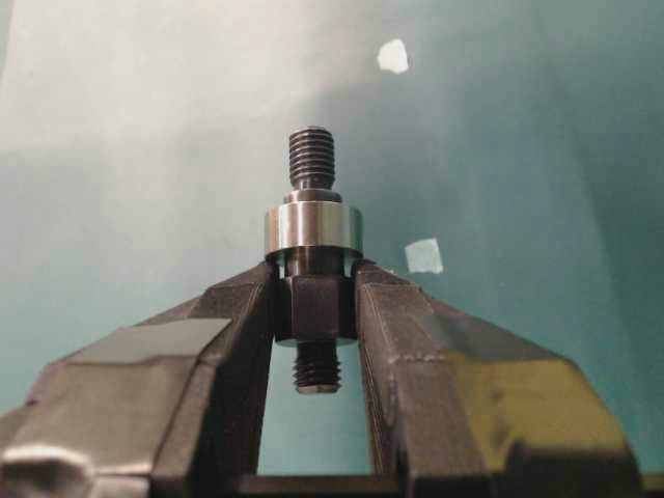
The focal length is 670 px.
How do the spot at (x=319, y=418) and the washer at (x=312, y=229) compare, which is closer to the camera? Answer in a sentence. Comparing the spot at (x=319, y=418) and the washer at (x=312, y=229), the smaller distance from the camera belongs to the washer at (x=312, y=229).
So how far is the washer at (x=312, y=229) from the shaft at (x=312, y=156)? Answer in a sentence. The washer at (x=312, y=229) and the shaft at (x=312, y=156) are 0.8 in apart.
The spot at (x=322, y=219) vs the spot at (x=148, y=241): is the first one nearer the camera? Yes.
Of the spot at (x=314, y=454) and the shaft at (x=312, y=156), which sits deeper in the scene? Answer in a sentence. Between the spot at (x=314, y=454) and the shaft at (x=312, y=156), the one lying at greater depth is the spot at (x=314, y=454).
Find the distance between the spot at (x=148, y=241) and the spot at (x=474, y=216). Answer in a sentence. In the real scene, the spot at (x=148, y=241) and the spot at (x=474, y=216) are separated by 4.8 in, point to point.
Tell me if the spot at (x=49, y=297) is beyond 4 in from the camera. Yes.
Estimate how far the spot at (x=322, y=219) lies from the spot at (x=314, y=454) in the physical scene. Answer in a sentence. Measured point to point, the spot at (x=314, y=454) and the spot at (x=322, y=219) are 4.0 in apart.
